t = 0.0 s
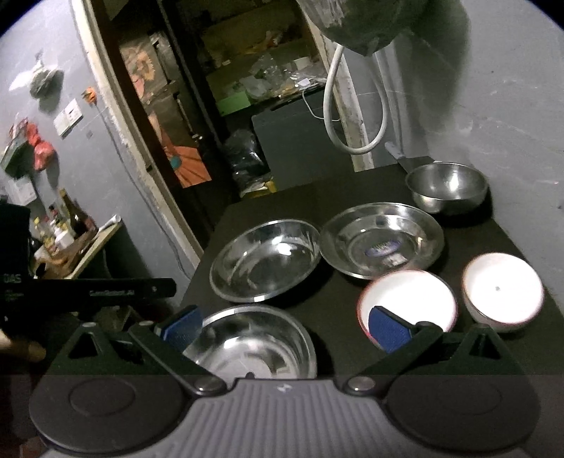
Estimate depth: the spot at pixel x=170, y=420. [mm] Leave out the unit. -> 39
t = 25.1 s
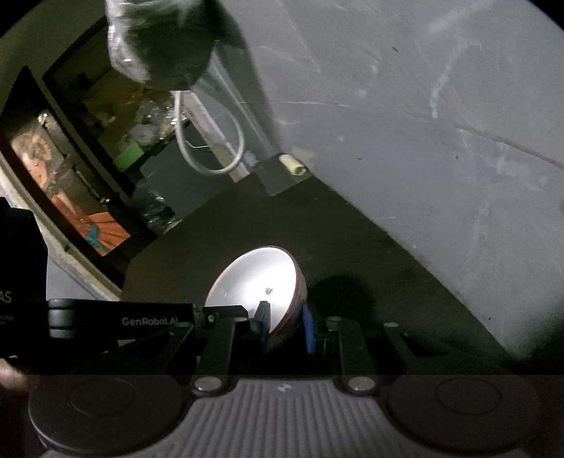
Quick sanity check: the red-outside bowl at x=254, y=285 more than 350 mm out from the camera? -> No.
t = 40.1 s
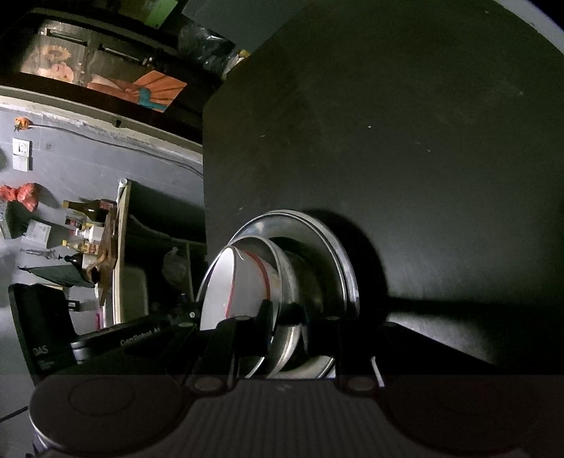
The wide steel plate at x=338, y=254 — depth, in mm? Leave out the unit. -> 167
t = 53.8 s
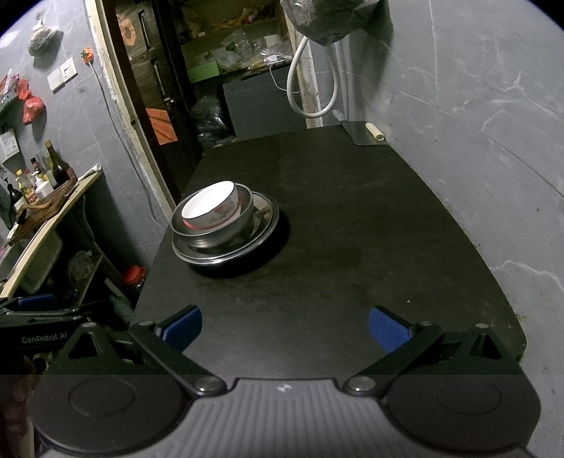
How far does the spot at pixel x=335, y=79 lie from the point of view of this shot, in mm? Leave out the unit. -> 729
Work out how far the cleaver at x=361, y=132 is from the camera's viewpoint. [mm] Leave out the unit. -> 615
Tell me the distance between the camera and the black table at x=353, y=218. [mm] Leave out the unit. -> 373
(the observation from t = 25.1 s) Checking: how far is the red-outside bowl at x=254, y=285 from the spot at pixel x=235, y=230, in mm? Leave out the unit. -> 243
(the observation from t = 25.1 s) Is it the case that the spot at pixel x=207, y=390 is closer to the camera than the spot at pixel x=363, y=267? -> Yes.
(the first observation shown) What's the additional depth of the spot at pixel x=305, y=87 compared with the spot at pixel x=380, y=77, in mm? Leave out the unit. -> 480
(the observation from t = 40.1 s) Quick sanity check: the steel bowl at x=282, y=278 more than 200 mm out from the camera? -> No.
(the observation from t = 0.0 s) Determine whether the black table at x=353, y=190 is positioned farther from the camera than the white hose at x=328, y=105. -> No.
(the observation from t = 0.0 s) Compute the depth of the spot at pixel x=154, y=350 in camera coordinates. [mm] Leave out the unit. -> 67
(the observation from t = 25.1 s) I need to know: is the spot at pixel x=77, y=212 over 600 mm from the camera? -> Yes.
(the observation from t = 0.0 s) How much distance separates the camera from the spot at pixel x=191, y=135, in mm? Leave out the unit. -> 1500
